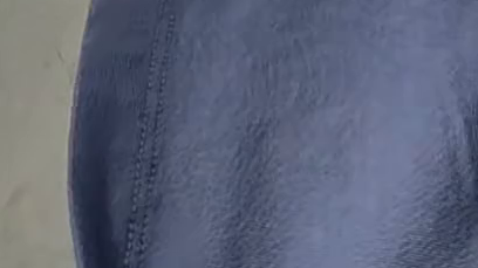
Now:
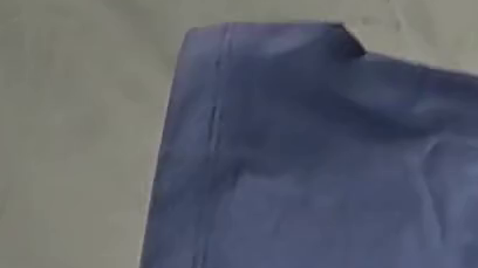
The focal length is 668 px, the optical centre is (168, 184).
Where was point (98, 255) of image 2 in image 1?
out of view
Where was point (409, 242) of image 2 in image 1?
out of view
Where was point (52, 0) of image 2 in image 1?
out of view
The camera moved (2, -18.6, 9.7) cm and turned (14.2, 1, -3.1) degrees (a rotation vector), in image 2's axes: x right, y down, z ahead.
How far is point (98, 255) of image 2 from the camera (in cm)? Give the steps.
In image 1: out of view, so can't triangulate
Depth by eye ≈ 20.0 cm
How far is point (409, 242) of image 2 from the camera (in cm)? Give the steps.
In image 1: out of view, so can't triangulate
Depth by eye ≈ 19.2 cm
